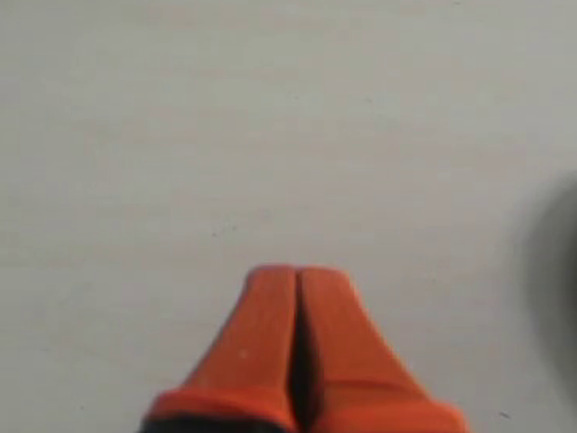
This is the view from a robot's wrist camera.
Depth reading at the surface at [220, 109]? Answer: 45.7cm
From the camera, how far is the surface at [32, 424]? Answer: 29.8cm
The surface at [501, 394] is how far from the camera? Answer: 32.6cm
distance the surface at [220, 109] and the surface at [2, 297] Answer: 17.2cm
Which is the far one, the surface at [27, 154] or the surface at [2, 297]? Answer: the surface at [27, 154]
